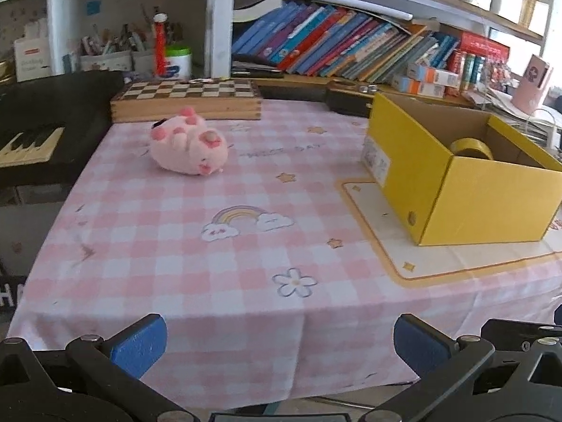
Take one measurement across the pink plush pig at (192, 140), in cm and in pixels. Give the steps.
Physical size ≈ 7.9 cm
Edge pixels: (167, 170), (206, 125)
Size in the image = √((206 - 167)² + (170 - 125)²) = 60 px
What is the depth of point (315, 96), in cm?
80.2
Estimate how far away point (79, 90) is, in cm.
61.2
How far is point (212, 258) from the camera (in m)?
0.346
